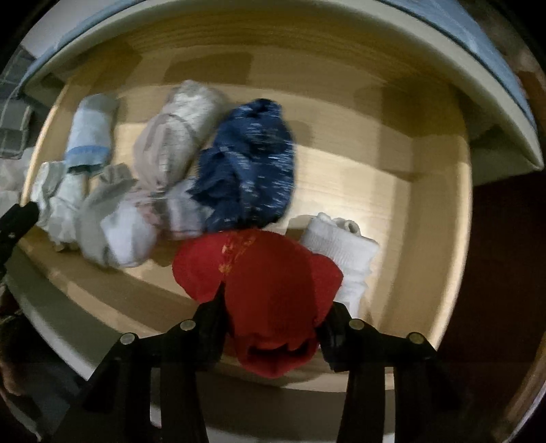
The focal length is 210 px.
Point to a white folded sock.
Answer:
(341, 252)

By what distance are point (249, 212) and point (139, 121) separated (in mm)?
173

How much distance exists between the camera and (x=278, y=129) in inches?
5.59

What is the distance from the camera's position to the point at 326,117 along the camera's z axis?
0.172m

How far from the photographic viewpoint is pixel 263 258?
94 mm

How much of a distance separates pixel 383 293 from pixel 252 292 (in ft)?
0.494

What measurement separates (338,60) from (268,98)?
0.107m

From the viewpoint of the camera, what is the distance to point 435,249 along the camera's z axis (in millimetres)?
137

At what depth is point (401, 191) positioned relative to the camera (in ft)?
0.567

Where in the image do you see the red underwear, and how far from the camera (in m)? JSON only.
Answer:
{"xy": [270, 290], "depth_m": 0.085}

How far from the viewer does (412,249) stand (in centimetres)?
16.9

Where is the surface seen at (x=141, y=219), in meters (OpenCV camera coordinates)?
(-0.094, -0.009, 0.133)

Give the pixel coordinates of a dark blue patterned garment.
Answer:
(249, 164)

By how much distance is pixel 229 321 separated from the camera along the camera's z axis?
89 mm

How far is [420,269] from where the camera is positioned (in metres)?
0.151

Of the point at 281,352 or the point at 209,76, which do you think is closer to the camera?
the point at 281,352

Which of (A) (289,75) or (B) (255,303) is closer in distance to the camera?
(B) (255,303)

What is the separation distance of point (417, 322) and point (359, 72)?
265mm

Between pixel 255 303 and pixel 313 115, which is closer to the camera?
pixel 255 303

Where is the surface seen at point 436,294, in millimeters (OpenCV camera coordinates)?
(130, 49, 121)
